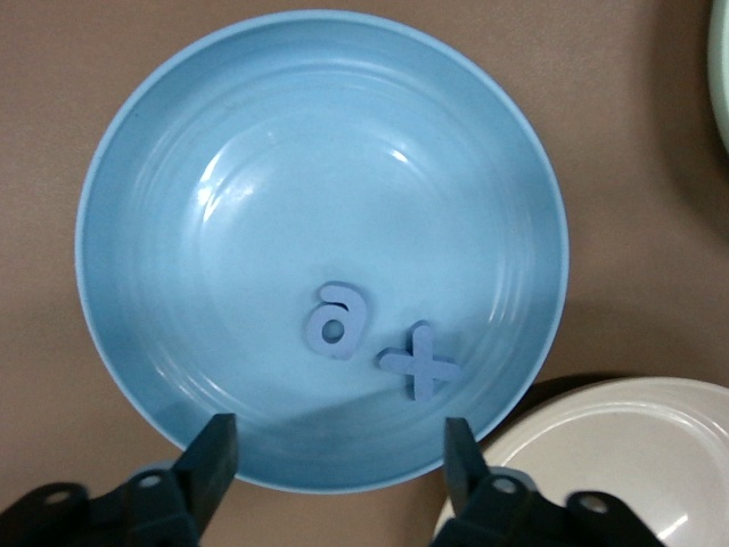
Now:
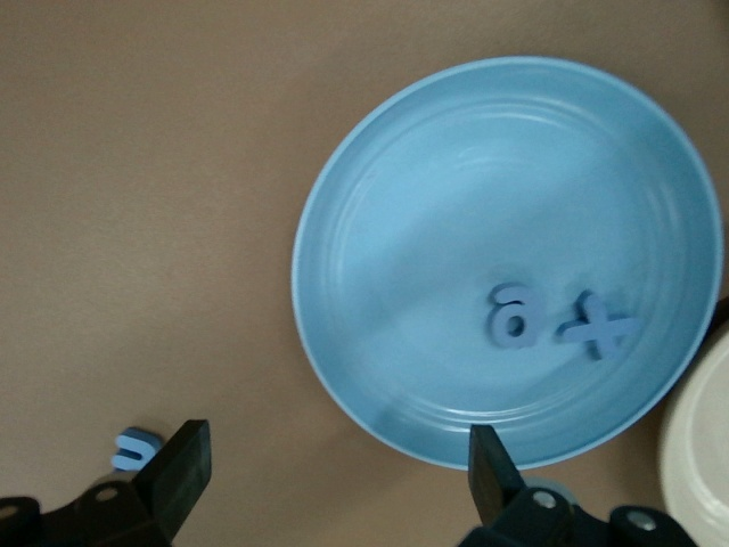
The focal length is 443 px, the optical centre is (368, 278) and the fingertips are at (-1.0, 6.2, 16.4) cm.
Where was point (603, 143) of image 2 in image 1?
[481, 164]
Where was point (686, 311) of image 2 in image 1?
[508, 376]
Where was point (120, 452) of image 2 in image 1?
out of view
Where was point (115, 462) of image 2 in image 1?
out of view
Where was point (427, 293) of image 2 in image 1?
[252, 263]
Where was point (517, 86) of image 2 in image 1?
[408, 64]
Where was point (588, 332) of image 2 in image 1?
[409, 365]
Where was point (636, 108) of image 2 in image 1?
[517, 135]
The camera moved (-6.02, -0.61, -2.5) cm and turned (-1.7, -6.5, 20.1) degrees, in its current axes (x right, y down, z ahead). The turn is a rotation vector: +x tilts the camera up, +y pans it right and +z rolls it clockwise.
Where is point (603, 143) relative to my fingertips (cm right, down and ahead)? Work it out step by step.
Match in image 1: (481, 164)
Lens distortion: small
Without the rotation = (481, 164) rotated by (1.7, 6.5, -20.1) degrees = (486, 104)
Shift in x = 486 - 603 = -117 px
Pixels from centre = 486 - 368 = 118 px
Depth = (focal length × move right - pixels from centre × move ahead) / shift = (443 × (-6.02) - 118 × (-2.5)) / (-117) = (-2666.86 - (-295)) / (-117) = -2371.86 / (-117) = 20.3 cm
Right of the camera ≈ 10.9 cm
Down from the camera ≈ -6.3 cm
From the fingertips = (right, down, depth) - fingertips = (10.9, -6.3, 20.3) - (-1.0, 6.2, 16.4) = (11.9, -12.5, 3.9) cm
Is that point where the fingertips would close? no
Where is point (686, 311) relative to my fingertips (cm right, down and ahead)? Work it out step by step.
Match in image 1: (508, 376)
Lens distortion: small
Without the rotation = (508, 376) rotated by (1.7, 6.5, -20.1) degrees = (588, 302)
Shift in x = 588 - 686 = -98 px
Pixels from centre = 588 - 368 = 220 px
Depth = (focal length × move right - pixels from centre × move ahead) / shift = (443 × (-6.02) - 220 × (-2.5)) / (-98) = (-2666.86 - (-550)) / (-98) = -2116.86 / (-98) = 21.6 cm
Right of the camera ≈ 15.7 cm
Down from the camera ≈ 1.6 cm
From the fingertips = (right, down, depth) - fingertips = (15.7, 1.6, 21.6) - (-1.0, 6.2, 16.4) = (16.7, -4.6, 5.2) cm
Is that point where the fingertips would close? no
